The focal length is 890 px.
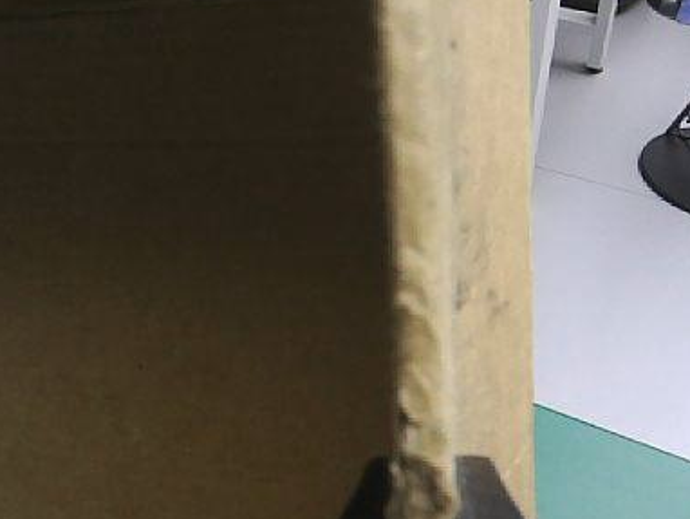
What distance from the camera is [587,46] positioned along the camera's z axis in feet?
10.731

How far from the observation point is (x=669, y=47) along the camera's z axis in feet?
10.728

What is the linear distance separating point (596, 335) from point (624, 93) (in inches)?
48.57

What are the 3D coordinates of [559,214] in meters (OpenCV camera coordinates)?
(0.602, -0.128, 2.474)

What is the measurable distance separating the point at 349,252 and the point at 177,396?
0.181 feet

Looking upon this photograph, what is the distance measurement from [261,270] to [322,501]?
56 millimetres

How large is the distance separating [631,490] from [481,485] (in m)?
0.662

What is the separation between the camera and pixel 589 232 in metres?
2.406

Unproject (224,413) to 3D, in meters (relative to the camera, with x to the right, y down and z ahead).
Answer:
(-0.028, 0.036, 0.212)

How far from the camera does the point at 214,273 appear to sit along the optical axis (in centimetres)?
20.9

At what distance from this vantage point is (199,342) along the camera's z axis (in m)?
0.212

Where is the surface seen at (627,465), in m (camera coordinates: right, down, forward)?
(0.237, 0.173, 0.730)

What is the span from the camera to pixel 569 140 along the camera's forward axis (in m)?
2.777

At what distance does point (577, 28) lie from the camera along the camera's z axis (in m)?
3.394

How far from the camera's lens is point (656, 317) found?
84.20 inches

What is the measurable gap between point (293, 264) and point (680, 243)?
2.349 m

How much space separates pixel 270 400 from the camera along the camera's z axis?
0.683ft
